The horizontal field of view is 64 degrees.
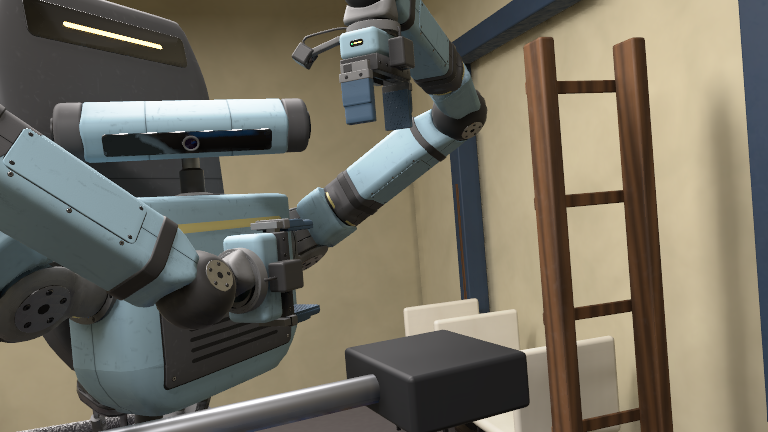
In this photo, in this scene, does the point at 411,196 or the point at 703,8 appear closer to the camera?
the point at 703,8

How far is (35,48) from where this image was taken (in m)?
0.91

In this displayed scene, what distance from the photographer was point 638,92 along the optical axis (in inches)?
72.65

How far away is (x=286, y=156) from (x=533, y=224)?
6.754 ft

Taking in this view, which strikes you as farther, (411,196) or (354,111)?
(411,196)

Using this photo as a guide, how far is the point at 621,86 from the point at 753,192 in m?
0.49

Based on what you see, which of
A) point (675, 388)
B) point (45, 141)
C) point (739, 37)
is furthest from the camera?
point (675, 388)

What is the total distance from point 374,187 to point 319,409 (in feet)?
2.20

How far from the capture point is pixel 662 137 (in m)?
2.23

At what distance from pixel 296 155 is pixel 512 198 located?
1.82 m

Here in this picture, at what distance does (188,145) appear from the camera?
902 millimetres

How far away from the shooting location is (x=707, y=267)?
81.95 inches

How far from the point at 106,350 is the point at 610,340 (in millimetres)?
2030

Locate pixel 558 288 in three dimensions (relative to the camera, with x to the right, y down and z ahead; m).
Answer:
(0.505, 0.210, 1.763)

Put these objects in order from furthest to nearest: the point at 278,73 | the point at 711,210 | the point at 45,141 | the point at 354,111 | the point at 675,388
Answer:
the point at 278,73 → the point at 675,388 → the point at 711,210 → the point at 354,111 → the point at 45,141

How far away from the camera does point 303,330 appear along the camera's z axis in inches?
177.20

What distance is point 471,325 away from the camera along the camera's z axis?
3.02 metres

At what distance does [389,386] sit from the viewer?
52.0cm

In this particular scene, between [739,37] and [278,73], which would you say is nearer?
[739,37]

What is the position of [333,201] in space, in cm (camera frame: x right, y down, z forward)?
(-9.7, -2.8, 117.5)

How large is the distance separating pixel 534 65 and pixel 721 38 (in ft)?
2.21

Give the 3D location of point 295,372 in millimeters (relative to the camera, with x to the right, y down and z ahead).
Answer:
(-651, 1150, 4481)

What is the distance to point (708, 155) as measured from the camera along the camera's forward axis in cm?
203.9
